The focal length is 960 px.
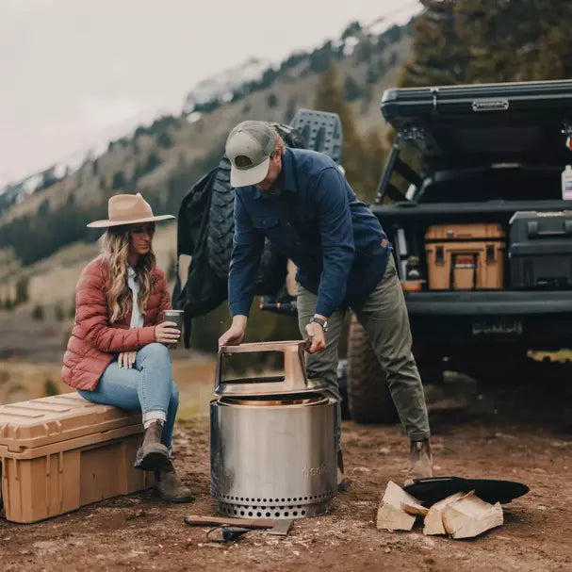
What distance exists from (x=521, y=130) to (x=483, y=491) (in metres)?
3.58

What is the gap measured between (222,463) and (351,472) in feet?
4.42

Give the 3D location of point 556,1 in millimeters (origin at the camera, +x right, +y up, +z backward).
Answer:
(7070, 7439, -25203)

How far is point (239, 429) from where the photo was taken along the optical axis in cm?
414

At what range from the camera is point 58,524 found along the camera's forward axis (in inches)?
168

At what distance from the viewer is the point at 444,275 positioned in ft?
20.6

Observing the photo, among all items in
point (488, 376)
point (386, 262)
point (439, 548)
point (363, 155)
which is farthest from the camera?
point (363, 155)

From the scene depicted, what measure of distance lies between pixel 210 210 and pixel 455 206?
5.34ft

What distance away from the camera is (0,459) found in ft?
14.3

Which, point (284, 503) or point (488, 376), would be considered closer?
point (284, 503)

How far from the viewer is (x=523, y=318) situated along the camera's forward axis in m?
6.06

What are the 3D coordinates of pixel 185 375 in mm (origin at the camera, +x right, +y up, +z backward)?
(-3088, -2742, -29531)

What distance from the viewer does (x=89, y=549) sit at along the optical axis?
383 centimetres

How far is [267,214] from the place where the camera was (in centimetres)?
443

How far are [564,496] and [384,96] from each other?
2911 millimetres

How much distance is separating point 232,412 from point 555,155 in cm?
437

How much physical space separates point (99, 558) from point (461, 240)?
343 centimetres

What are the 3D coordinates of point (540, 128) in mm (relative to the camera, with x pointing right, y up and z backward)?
(1826, 1129, -6918)

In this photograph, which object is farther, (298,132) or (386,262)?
(298,132)

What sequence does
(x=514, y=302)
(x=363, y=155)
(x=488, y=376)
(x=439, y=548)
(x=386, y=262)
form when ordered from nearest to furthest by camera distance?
(x=439, y=548)
(x=386, y=262)
(x=514, y=302)
(x=488, y=376)
(x=363, y=155)

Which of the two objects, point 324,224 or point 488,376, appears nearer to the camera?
point 324,224

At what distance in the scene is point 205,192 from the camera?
6645mm

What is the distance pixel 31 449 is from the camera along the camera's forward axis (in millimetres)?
4242
